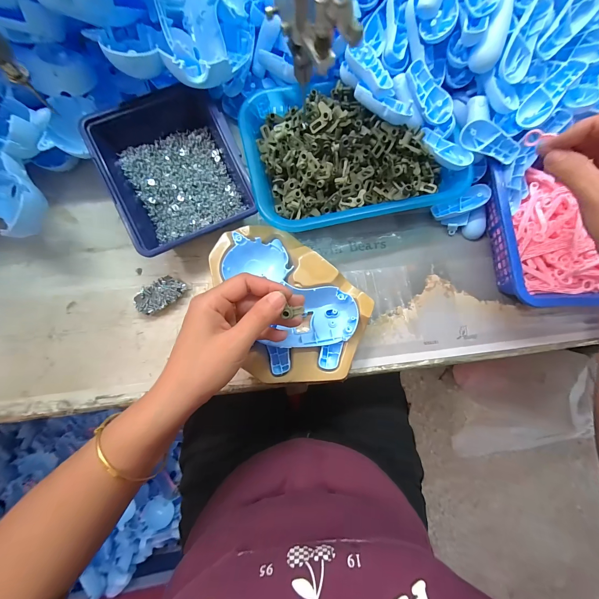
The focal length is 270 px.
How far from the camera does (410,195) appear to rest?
310 mm

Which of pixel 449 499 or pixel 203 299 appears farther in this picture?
pixel 449 499

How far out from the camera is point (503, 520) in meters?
0.908

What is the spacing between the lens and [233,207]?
1.105ft

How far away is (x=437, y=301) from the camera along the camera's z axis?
347mm

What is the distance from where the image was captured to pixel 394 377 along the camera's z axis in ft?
1.488

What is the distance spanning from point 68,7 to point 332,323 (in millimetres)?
379

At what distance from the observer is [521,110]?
0.299 metres

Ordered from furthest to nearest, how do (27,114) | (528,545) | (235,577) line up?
1. (528,545)
2. (27,114)
3. (235,577)

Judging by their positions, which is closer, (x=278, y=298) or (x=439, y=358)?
(x=278, y=298)

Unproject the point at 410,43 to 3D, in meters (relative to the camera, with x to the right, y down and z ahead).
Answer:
(0.121, -0.279, 0.294)

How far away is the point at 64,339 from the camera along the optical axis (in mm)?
323

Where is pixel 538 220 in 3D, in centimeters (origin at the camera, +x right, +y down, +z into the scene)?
(29.2, -9.6, 33.0)

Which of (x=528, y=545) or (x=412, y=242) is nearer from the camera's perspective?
(x=412, y=242)

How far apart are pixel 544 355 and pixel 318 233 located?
0.631m

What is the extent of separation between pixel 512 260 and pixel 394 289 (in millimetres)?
127

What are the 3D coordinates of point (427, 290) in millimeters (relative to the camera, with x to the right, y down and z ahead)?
(165, -11, 349)

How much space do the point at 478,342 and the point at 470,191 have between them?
19.4 centimetres

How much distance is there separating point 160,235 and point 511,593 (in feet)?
4.662

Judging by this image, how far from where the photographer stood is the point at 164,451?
0.231 meters

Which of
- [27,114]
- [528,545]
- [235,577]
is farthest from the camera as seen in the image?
[528,545]

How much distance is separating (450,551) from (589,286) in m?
1.056

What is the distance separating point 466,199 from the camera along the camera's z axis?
0.349m
